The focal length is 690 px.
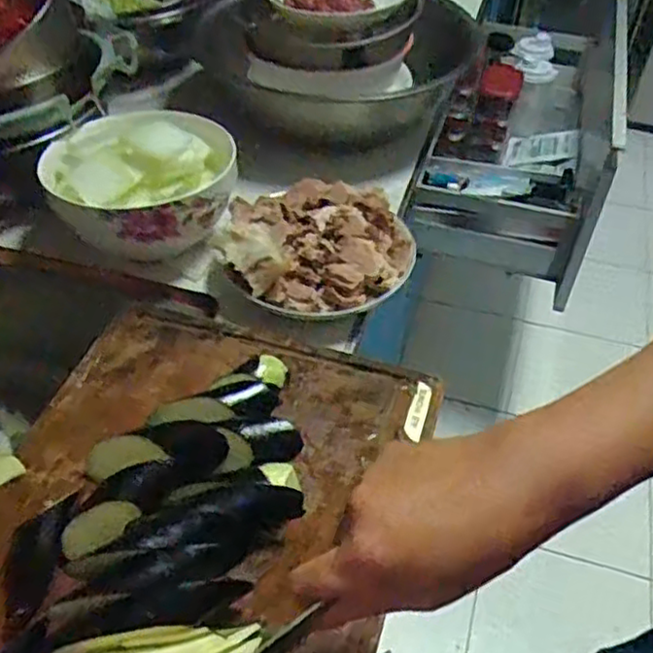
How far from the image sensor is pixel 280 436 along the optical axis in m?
0.46

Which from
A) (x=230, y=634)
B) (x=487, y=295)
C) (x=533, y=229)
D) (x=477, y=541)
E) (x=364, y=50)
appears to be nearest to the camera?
(x=477, y=541)

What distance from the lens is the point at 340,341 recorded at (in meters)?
0.60

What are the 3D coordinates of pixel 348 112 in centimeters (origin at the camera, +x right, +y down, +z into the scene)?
(2.4, -23.5, 75.8)

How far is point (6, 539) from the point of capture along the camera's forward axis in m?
0.44

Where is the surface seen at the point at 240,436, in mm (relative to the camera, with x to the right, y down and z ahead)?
(-57, 73, 457)

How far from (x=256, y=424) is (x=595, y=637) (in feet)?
3.05

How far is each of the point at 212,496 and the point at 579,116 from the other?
160.7 cm

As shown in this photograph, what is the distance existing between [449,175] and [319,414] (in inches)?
35.51

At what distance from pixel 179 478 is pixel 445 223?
85.6 centimetres

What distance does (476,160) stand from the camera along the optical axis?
1.41m

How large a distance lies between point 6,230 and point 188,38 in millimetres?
330

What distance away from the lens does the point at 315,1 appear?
79.5 cm

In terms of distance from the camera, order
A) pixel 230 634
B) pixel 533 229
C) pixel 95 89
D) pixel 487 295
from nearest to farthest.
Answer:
1. pixel 230 634
2. pixel 95 89
3. pixel 533 229
4. pixel 487 295

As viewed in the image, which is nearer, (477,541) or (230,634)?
(477,541)

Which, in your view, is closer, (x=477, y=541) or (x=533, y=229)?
(x=477, y=541)

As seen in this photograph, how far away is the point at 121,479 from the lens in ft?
1.44

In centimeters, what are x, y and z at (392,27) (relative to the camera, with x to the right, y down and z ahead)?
(7.4, -33.8, 77.9)

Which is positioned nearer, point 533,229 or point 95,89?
point 95,89

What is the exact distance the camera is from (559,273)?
3.977 feet

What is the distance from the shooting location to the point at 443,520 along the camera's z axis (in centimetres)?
29.0

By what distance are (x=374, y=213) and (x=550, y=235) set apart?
620 millimetres

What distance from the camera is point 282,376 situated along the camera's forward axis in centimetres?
50.5
